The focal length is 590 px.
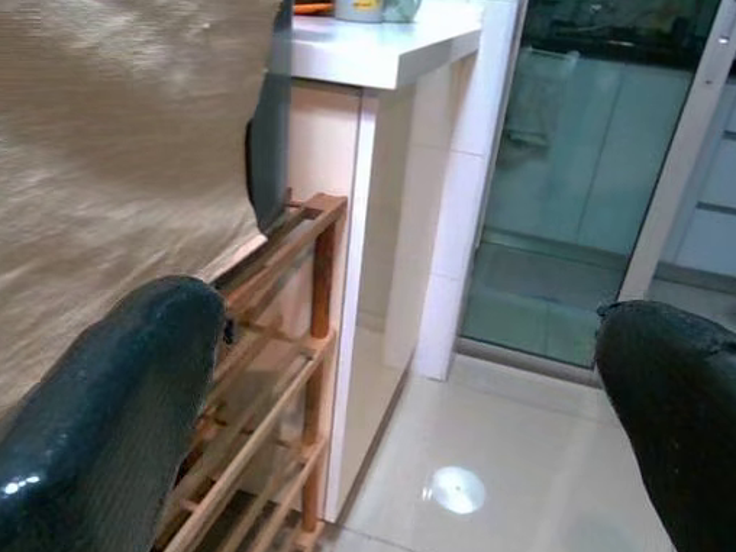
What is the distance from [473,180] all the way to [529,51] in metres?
0.27

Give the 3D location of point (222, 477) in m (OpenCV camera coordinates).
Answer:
(-0.130, 0.181, 0.526)

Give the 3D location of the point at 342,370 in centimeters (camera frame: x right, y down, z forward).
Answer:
(-3.3, 12.6, 78.6)

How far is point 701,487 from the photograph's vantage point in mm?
75

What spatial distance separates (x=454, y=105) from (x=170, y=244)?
29.49 inches

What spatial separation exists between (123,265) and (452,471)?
0.88 meters

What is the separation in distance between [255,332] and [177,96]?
0.962 ft

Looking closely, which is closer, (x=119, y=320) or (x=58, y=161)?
(x=119, y=320)

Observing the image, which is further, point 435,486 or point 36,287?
point 435,486

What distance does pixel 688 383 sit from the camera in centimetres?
7.7

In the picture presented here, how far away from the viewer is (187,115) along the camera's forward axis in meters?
0.35

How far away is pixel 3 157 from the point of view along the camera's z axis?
0.24m

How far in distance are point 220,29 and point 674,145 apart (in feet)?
3.27

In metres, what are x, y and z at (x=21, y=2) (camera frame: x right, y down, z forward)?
(-0.137, -0.109, 0.226)

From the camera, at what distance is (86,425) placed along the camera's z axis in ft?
0.20

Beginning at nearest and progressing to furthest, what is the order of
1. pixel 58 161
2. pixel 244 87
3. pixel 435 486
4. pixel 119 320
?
pixel 119 320 < pixel 58 161 < pixel 244 87 < pixel 435 486

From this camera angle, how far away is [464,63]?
0.99m

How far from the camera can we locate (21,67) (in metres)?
0.24

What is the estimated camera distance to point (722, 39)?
99.8 centimetres

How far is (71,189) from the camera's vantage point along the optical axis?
280 mm

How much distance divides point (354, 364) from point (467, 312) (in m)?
0.62

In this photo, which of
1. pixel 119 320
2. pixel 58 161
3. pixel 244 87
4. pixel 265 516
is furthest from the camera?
pixel 265 516

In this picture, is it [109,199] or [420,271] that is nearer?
[109,199]
